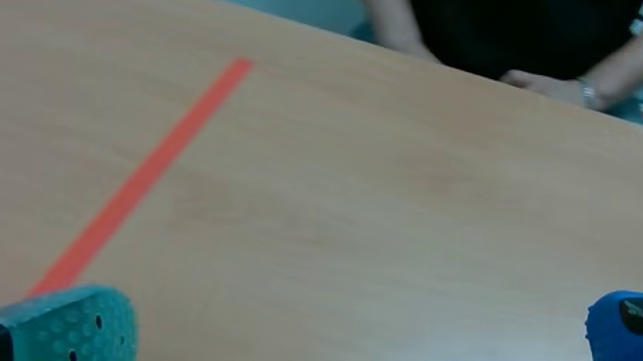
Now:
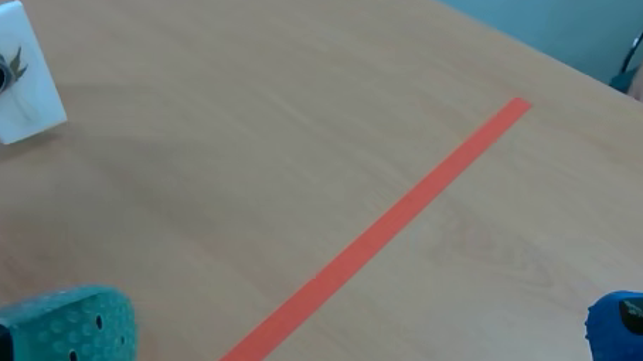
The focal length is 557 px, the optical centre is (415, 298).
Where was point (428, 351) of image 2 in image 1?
[181, 322]
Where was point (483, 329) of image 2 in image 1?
[236, 286]
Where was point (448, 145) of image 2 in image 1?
[171, 117]
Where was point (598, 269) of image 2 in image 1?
[344, 203]
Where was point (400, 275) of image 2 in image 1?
[138, 256]
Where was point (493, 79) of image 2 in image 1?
[211, 45]
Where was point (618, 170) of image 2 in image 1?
[351, 108]
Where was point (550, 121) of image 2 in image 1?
[276, 74]
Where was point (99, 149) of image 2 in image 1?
out of view
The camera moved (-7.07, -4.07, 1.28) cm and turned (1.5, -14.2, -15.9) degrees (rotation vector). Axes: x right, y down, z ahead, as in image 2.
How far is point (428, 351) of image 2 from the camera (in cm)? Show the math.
Same point in image 1: (181, 322)
Lens distortion: small
Corrected for the turn = (181, 322) rotated by (-1.5, 14.2, 15.9) degrees = (330, 292)
Shift in x = 330 − 428 = -98 px
Pixels from centre = 330 − 415 = -85 px
Depth = (focal length × move right − pixels from centre × move ahead) / shift = (557 × (-7.07) − (-85) × 1.28) / (-98) = (-3937.99 − (-108.8)) / (-98) = -3829.19 / (-98) = 39.1 cm
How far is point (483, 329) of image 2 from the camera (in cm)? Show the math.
Same point in image 1: (236, 286)
Lens distortion: small
Corrected for the turn = (236, 286) rotated by (-1.5, 14.2, 15.9) degrees = (386, 273)
Shift in x = 386 − 483 = -97 px
Pixels from centre = 386 − 415 = -29 px
Depth = (focal length × move right − pixels from centre × move ahead) / shift = (557 × (-7.07) − (-29) × 1.28) / (-97) = (-3937.99 − (-37.12)) / (-97) = -3900.87 / (-97) = 40.2 cm
